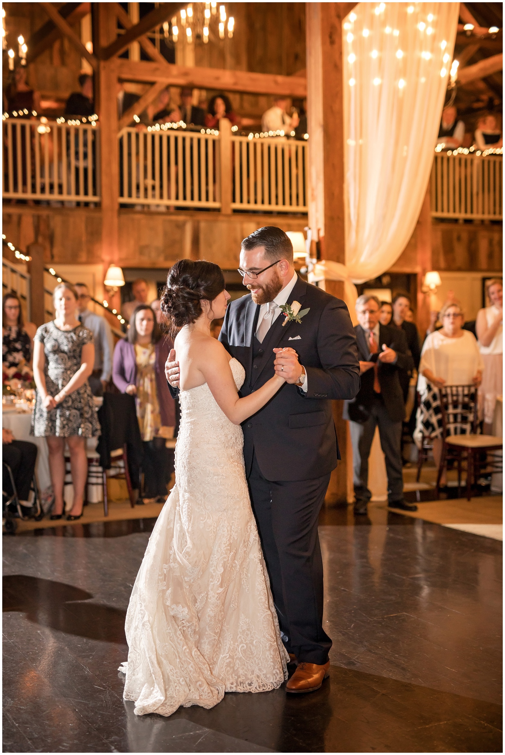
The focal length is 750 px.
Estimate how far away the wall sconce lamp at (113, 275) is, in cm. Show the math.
Opposite edges: (113, 264), (113, 286)
True size ≈ 28.9 cm
Apparent size = 286 - 264 = 22 px
Distance = focal length × true size / apparent size = 750 × 28.9 / 22 = 985.2 cm
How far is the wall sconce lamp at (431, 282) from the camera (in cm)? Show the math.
Opposite edges: (432, 270), (432, 293)
True size ≈ 34.6 cm
Apparent size = 293 - 270 = 23 px
Distance = focal length × true size / apparent size = 750 × 34.6 / 23 = 1128.3 cm
